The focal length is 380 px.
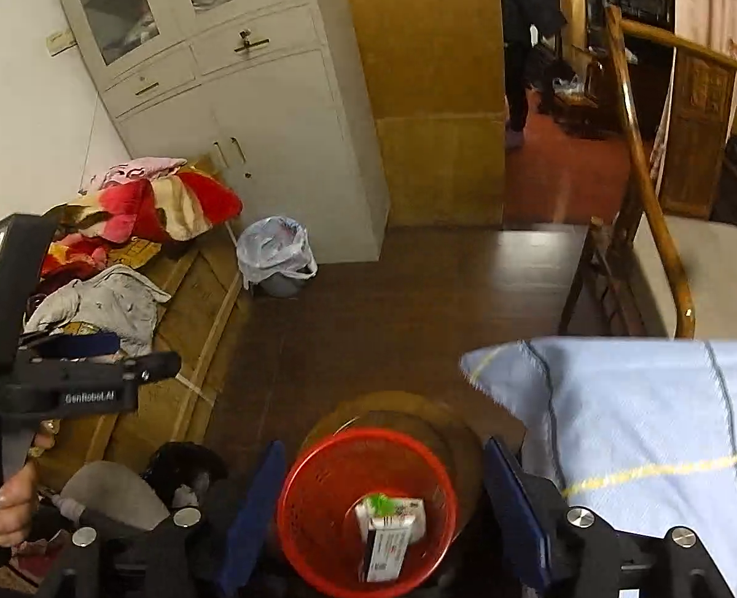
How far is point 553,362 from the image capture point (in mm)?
262

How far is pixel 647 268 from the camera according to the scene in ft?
2.067

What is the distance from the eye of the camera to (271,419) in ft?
3.671

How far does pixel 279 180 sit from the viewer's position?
1.267m

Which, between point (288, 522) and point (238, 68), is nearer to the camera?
point (288, 522)

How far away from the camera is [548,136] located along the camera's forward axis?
2.506 metres

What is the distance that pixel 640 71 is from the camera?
2071mm

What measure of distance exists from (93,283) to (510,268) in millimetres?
1389

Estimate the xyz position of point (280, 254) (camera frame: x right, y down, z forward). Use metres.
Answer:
(-0.303, -0.157, 1.286)

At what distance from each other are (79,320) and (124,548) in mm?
815

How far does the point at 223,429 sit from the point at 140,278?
1.880 feet

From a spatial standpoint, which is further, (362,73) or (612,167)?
(612,167)

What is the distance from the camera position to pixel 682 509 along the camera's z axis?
0.155 m

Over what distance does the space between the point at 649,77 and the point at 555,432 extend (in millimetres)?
3470

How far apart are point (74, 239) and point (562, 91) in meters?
3.444

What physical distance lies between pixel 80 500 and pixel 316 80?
1.151 m

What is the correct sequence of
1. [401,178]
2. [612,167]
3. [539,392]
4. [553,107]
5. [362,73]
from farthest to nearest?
1. [553,107]
2. [612,167]
3. [401,178]
4. [362,73]
5. [539,392]

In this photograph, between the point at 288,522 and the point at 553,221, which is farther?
the point at 553,221

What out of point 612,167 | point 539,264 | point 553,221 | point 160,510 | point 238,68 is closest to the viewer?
point 160,510

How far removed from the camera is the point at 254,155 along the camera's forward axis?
3.906 feet

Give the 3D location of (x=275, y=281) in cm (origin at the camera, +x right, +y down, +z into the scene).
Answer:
(-34.6, -6.8, 138.2)

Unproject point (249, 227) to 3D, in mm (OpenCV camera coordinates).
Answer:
(-443, -273, 1355)

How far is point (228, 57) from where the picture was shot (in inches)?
35.79
